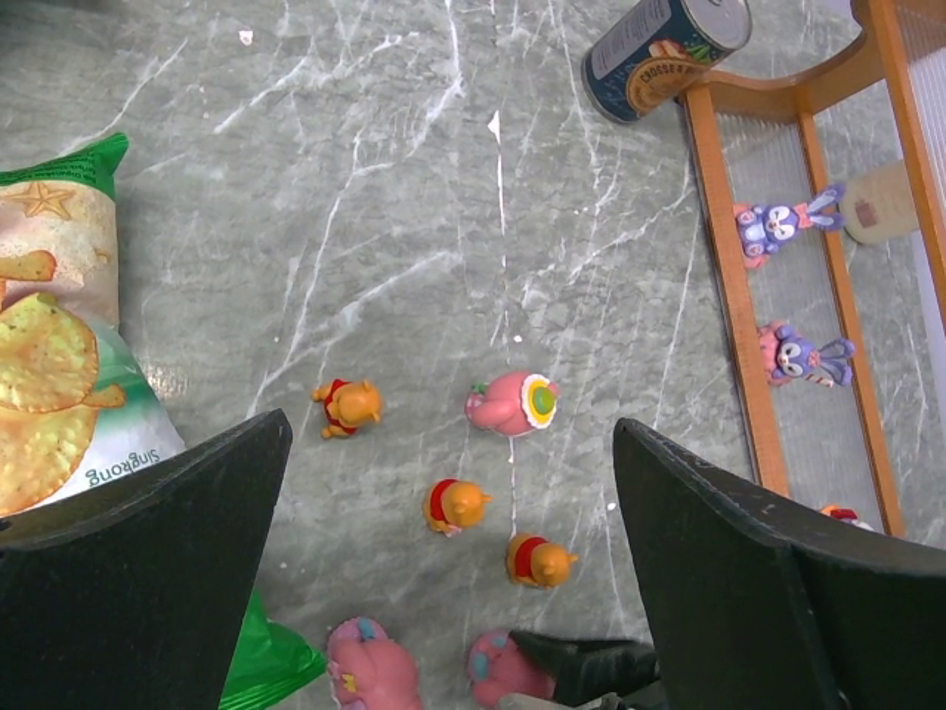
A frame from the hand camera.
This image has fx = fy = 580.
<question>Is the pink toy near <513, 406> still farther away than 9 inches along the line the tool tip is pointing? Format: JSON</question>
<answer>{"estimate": false}</answer>
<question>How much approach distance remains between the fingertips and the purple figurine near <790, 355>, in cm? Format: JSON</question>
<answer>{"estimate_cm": 23.5}</answer>
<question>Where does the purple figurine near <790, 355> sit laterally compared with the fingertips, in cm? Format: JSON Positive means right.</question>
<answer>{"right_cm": 27.4}</answer>
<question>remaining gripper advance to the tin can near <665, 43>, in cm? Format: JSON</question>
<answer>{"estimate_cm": 35.7}</answer>
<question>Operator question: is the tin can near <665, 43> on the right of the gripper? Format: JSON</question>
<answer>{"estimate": true}</answer>
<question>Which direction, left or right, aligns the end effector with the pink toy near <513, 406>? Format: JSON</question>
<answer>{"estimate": "right"}</answer>
